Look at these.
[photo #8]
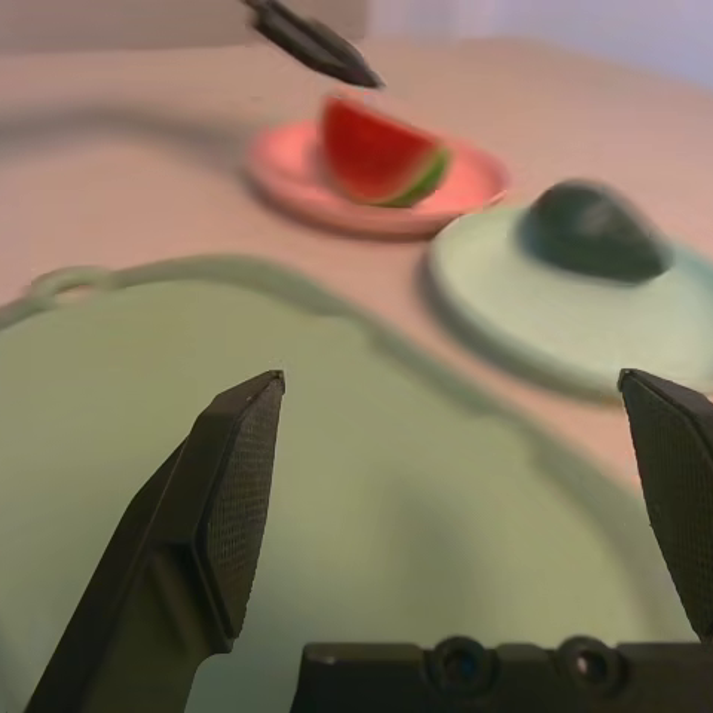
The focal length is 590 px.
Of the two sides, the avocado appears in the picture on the right.
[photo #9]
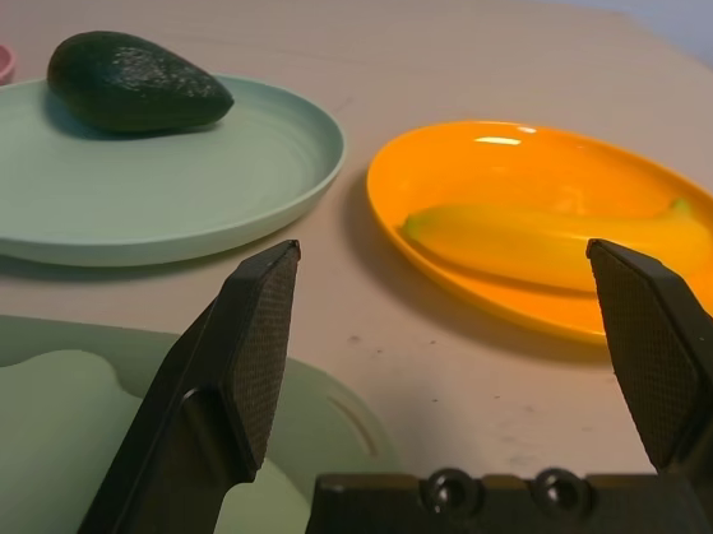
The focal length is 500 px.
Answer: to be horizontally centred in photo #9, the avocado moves right.
